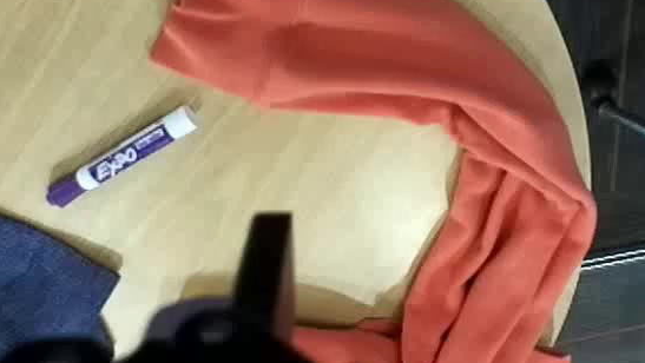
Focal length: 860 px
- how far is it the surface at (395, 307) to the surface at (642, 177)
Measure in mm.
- about 1226 mm
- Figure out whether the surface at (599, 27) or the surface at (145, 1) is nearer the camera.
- the surface at (145, 1)
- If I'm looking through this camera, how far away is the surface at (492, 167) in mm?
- about 673 mm
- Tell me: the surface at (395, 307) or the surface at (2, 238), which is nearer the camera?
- the surface at (2, 238)
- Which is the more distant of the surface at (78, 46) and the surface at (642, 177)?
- the surface at (642, 177)
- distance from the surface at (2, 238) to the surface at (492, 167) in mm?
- about 369 mm
